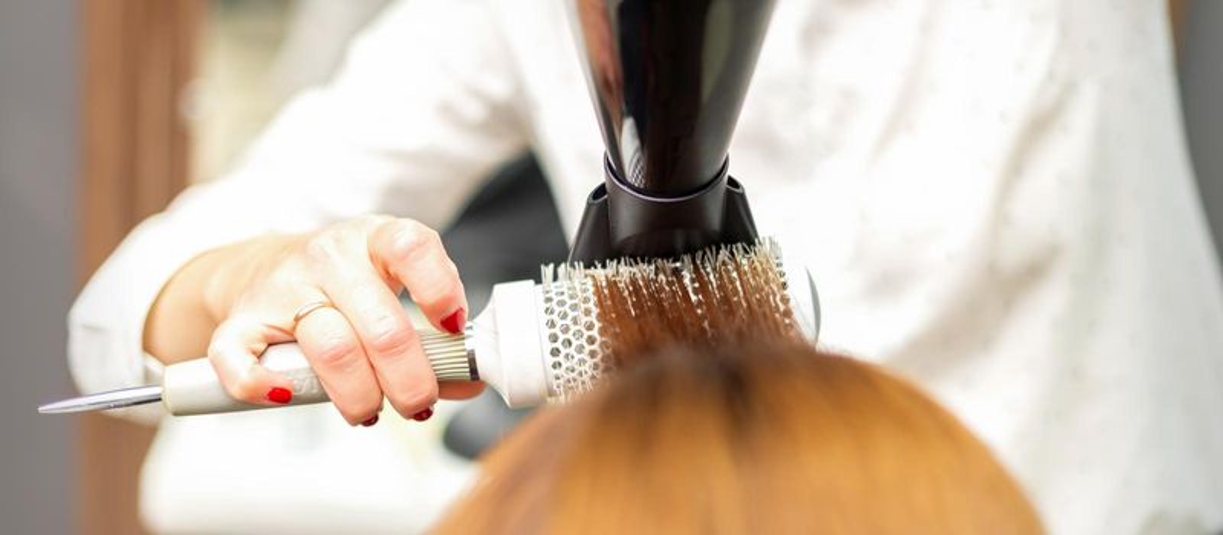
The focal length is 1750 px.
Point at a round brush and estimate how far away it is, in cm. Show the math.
Position in the image: (552, 332)
Opposite edges: (45, 411), (809, 283)
Apparent size = √((809 - 45)² + (411 - 283)²) = 775 px
Physical size ≈ 26.1 cm
Depth = focal length · physical size / apparent size = 1750 · 26.1 / 775 = 58.9 cm
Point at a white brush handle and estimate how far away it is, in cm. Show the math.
Position in the image: (291, 363)
Opposite edges: (162, 393), (468, 356)
Apparent size = √((468 - 162)² + (393 - 356)²) = 308 px
Physical size ≈ 10.7 cm
Depth = focal length · physical size / apparent size = 1750 · 10.7 / 308 = 60.8 cm
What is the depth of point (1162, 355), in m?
0.833
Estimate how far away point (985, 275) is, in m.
0.835
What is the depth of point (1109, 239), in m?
0.828
